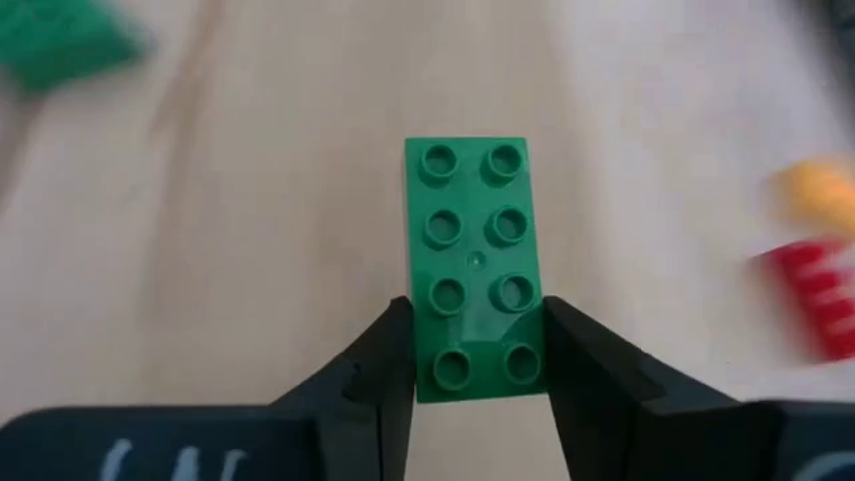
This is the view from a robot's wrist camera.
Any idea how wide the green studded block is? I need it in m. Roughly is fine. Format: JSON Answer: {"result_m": 0.03}
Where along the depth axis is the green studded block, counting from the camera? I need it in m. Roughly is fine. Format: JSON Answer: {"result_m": 0.10}
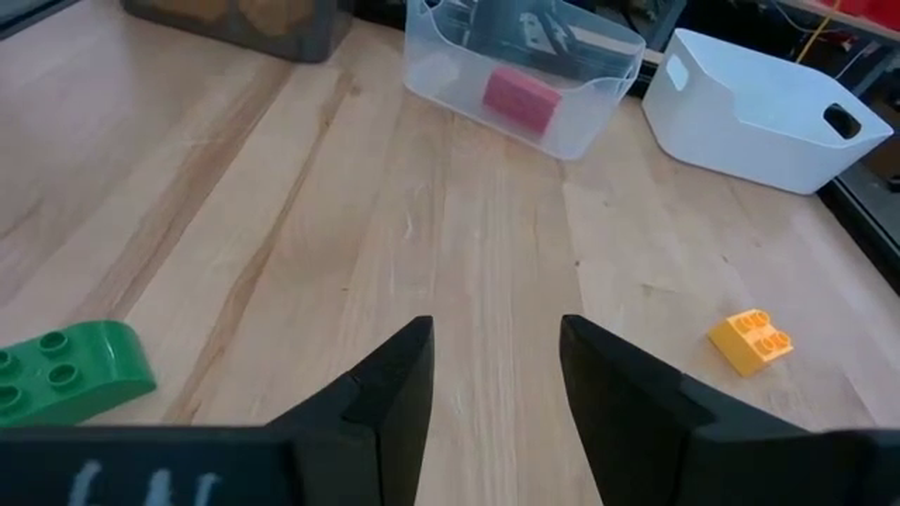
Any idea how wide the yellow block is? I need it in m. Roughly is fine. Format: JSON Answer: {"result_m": 0.03}
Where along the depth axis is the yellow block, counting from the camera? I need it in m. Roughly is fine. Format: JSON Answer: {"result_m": 0.26}
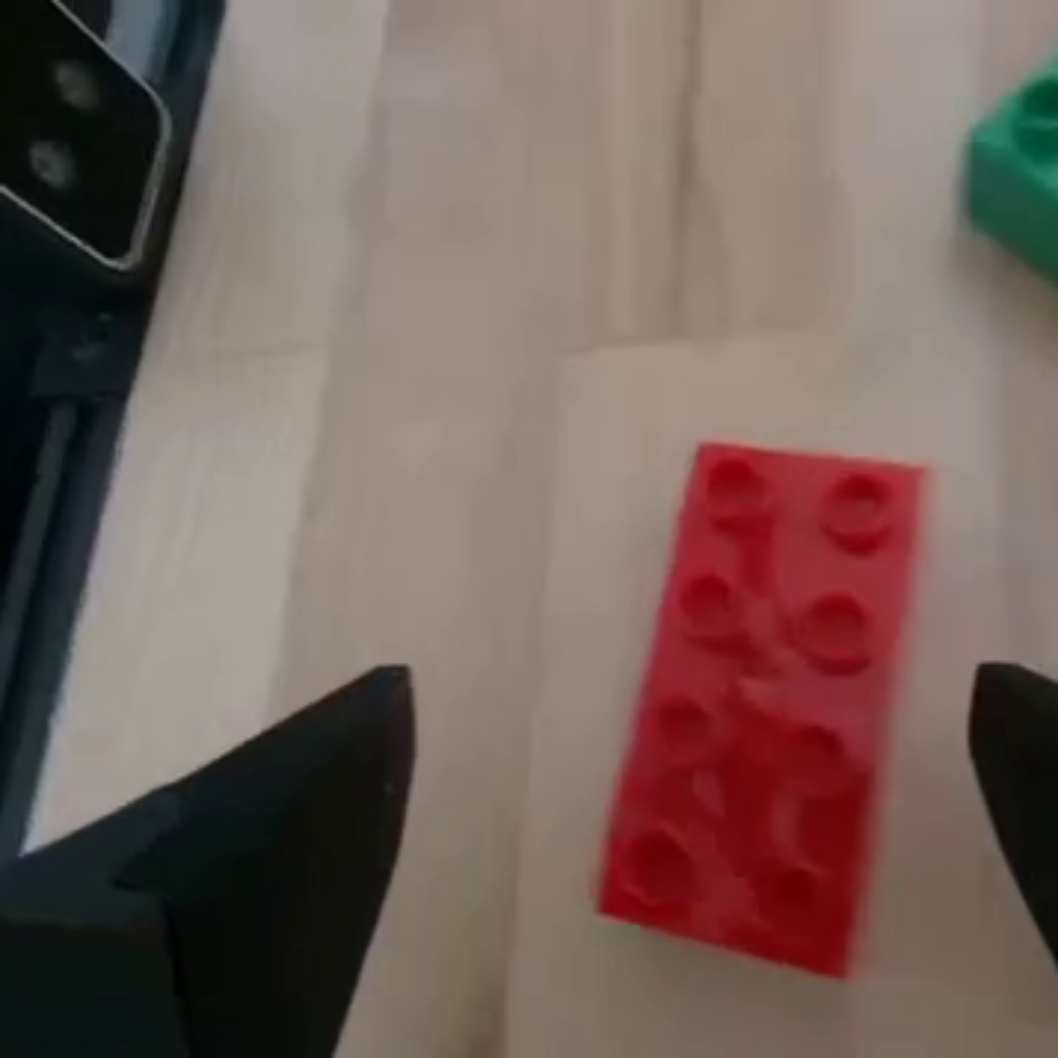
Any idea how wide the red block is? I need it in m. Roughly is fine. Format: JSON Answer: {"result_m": 0.03}
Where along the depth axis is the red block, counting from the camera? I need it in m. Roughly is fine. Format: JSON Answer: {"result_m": 0.11}
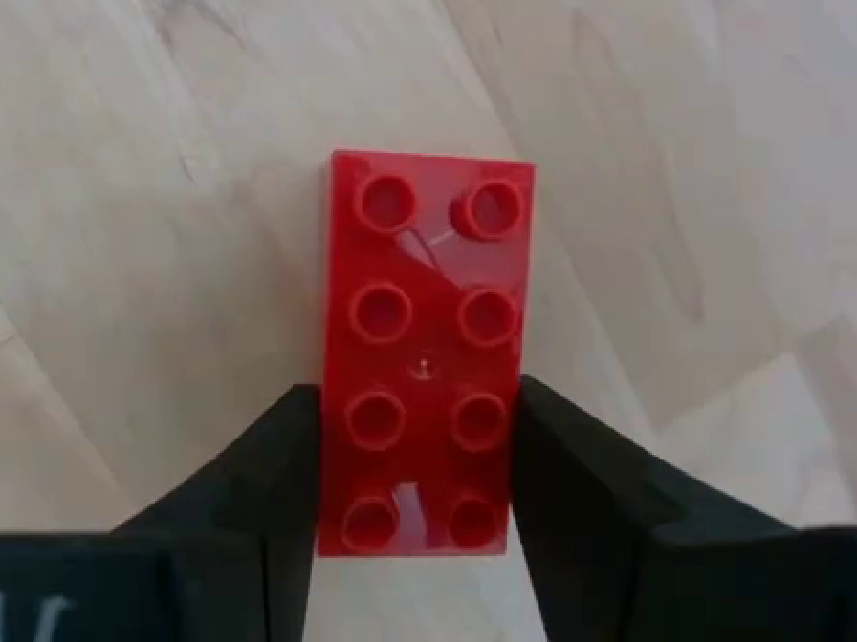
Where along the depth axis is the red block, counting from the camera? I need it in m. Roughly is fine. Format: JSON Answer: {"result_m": 0.09}
